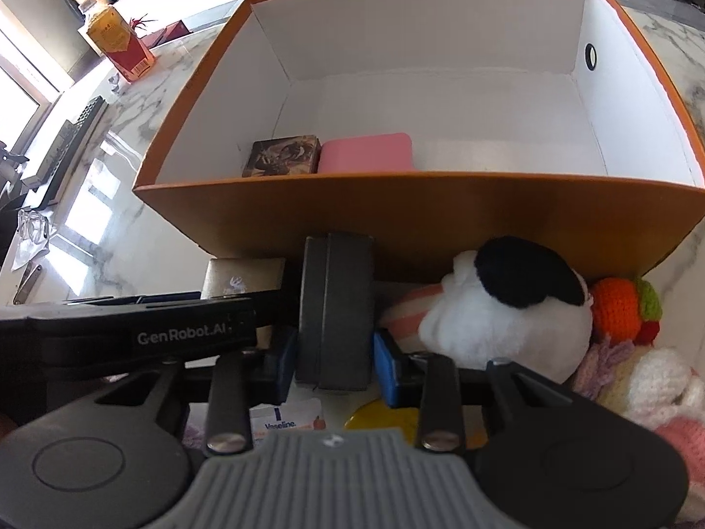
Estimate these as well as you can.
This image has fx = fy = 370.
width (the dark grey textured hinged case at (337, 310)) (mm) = 29
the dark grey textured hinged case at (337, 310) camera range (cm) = 13.8
